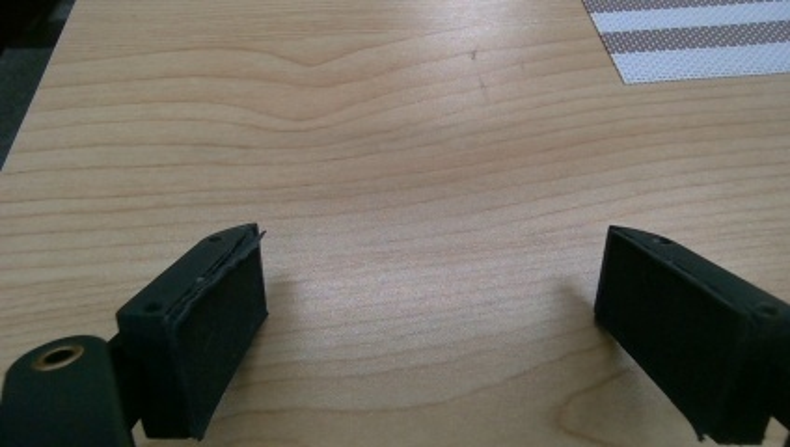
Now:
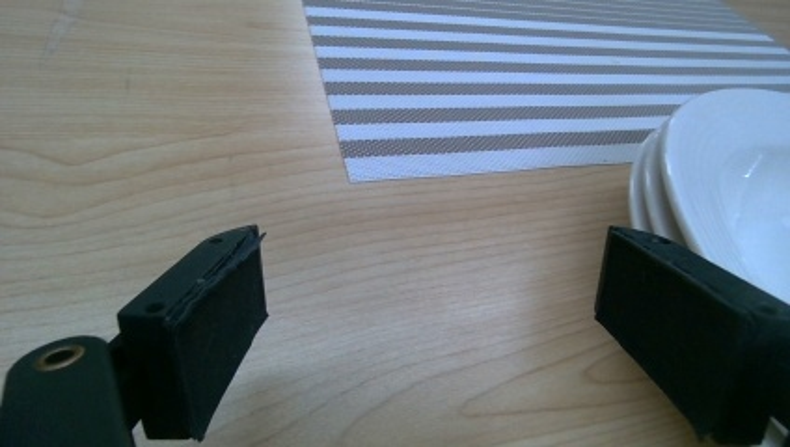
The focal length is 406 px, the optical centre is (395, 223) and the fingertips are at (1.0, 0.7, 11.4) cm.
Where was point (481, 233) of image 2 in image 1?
out of view
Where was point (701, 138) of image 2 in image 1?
out of view
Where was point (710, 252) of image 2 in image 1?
out of view
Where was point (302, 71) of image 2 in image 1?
out of view
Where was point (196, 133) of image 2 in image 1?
[430, 27]
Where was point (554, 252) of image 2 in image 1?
out of view
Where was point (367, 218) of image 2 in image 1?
[657, 129]
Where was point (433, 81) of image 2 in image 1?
out of view
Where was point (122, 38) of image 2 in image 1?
out of view
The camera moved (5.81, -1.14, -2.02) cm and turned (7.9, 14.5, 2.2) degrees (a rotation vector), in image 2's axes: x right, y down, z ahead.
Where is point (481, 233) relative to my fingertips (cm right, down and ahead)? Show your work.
In image 1: out of view, so can't triangulate
Depth by eye: about 17.4 cm
Right of the camera = (x - centre x) * depth / focal length = (481 - 395) * 17.4 / 406 = 3.7 cm
Down from the camera = (y - centre y) * depth / focal length = (233 - 223) * 17.4 / 406 = 0.4 cm
Offset = (right, down, depth) - fingertips = (3.7, 0.4, 17.4) - (1.0, 0.7, 11.4) = (2.7, -0.3, 6.0) cm
Would closing now pinch that exact spot? no
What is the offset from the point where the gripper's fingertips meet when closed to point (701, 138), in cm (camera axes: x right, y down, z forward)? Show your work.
In image 1: out of view, so can't triangulate
Depth by eye: about 15.9 cm
Right of the camera = (x - centre x) * depth / focal length = (701 - 395) * 15.9 / 406 = 12.0 cm
Down from the camera = (y - centre y) * depth / focal length = (138 - 223) * 15.9 / 406 = -3.3 cm
Offset = (right, down, depth) - fingertips = (12.0, -3.3, 15.9) - (1.0, 0.7, 11.4) = (11.0, -4.0, 4.5) cm
Would closing now pinch that exact spot? no
